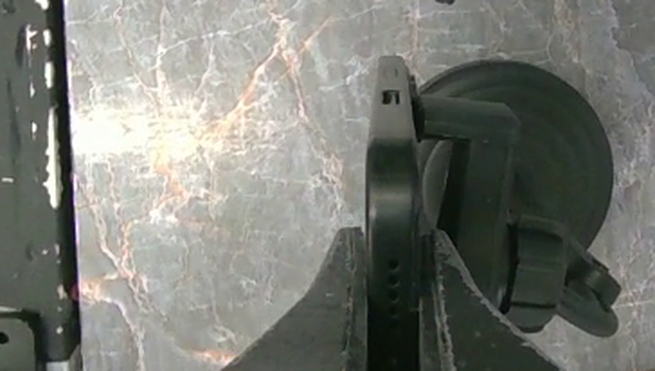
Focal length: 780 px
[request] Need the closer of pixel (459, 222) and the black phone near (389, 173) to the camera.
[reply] The black phone near (389, 173)
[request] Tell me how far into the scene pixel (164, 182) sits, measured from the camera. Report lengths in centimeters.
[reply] About 37.5 cm
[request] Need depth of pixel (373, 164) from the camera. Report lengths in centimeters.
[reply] About 11.0 cm
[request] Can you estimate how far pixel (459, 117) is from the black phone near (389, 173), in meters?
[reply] About 0.064 m
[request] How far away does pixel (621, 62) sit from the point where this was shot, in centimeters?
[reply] About 35.7 cm
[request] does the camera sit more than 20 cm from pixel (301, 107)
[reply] Yes
